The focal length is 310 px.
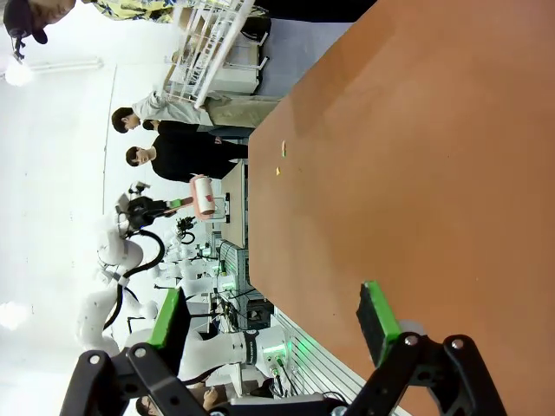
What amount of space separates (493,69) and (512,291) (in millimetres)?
213

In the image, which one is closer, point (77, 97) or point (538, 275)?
point (538, 275)

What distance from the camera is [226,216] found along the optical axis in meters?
2.633

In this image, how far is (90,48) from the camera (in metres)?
3.525

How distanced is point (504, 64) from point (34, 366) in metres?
5.540

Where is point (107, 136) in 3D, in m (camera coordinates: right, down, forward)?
(-2.412, -1.102, 3.916)

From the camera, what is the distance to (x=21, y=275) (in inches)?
133.26

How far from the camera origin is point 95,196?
383.8 cm

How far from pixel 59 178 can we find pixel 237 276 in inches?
129.52

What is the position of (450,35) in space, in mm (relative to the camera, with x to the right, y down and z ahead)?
(197, -204, 280)

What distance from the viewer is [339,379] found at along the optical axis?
2.251 feet

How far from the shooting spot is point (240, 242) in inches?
85.88

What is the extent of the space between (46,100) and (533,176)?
5299 millimetres

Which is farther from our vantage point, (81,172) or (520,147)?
(81,172)

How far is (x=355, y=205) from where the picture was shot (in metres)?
0.502

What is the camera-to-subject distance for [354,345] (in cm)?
49.5

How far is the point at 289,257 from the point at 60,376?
186.58 inches

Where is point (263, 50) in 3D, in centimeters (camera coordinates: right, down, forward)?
(-21.0, -230.0, 401.0)

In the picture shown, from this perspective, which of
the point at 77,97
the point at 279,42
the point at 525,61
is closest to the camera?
the point at 525,61

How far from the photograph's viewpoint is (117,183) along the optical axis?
3944 mm

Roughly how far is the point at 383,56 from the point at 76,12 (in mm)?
4318

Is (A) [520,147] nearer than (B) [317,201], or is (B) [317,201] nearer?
(A) [520,147]

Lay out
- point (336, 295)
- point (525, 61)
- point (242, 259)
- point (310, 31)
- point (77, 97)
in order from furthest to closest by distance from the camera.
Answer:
point (77, 97)
point (310, 31)
point (242, 259)
point (336, 295)
point (525, 61)
